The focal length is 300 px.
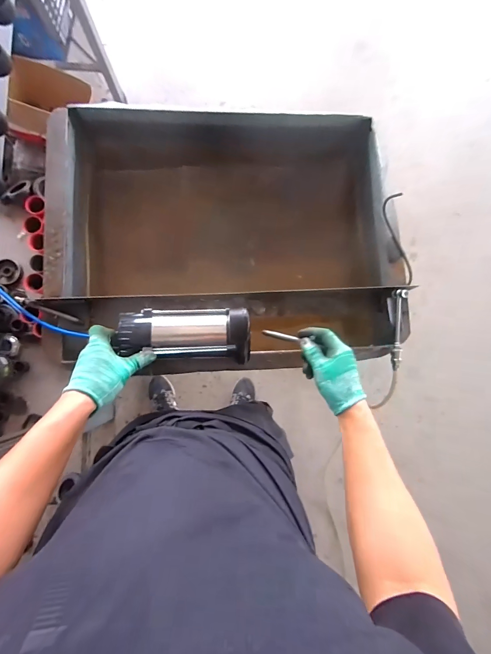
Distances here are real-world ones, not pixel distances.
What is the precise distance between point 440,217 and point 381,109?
771 mm

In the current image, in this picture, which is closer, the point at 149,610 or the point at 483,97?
the point at 149,610

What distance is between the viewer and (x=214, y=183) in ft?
2.675

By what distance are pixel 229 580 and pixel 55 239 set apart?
26.05 inches

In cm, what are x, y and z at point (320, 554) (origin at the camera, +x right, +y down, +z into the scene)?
(29.7, 89.7, 119.0)

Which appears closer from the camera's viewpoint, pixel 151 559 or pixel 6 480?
pixel 151 559

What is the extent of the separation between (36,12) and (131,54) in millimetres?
376

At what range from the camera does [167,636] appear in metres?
0.168

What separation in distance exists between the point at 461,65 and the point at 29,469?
7.904ft

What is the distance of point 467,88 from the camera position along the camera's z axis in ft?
5.316

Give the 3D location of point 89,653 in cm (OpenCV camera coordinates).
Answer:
(-8.3, 17.4, 16.1)

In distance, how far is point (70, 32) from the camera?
4.542 feet

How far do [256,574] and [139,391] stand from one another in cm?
125.7

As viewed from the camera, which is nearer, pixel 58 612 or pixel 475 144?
pixel 58 612

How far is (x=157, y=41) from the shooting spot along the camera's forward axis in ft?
4.971

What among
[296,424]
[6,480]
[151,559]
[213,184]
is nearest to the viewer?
[151,559]

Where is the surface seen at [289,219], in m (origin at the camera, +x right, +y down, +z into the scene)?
(0.121, -0.296, 0.836)

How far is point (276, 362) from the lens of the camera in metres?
0.634

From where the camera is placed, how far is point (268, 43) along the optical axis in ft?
5.575

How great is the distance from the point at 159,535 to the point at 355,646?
0.494 feet

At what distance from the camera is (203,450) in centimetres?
37.3

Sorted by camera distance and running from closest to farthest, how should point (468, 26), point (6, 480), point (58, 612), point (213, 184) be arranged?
point (58, 612) → point (6, 480) → point (213, 184) → point (468, 26)

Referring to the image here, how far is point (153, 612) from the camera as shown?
7.16 inches
